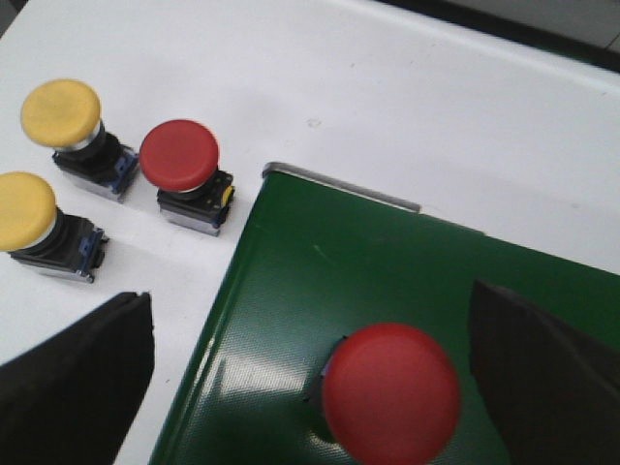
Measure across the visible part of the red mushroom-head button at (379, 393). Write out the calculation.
True span ~ 3.6 cm
Edges: (322, 393), (459, 393)
Apparent span = 459 - 322 = 137 px
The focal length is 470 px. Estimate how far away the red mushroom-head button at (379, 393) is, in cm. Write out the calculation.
Distance from the camera = focal length * true span / apparent span = 470 * 3.6 / 137 = 12.4 cm
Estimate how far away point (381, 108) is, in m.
0.333
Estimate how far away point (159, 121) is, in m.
0.320
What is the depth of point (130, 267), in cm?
28.5
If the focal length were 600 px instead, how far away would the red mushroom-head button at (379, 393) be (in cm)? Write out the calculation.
Distance from the camera = focal length * true span / apparent span = 600 * 3.6 / 137 = 15.8 cm
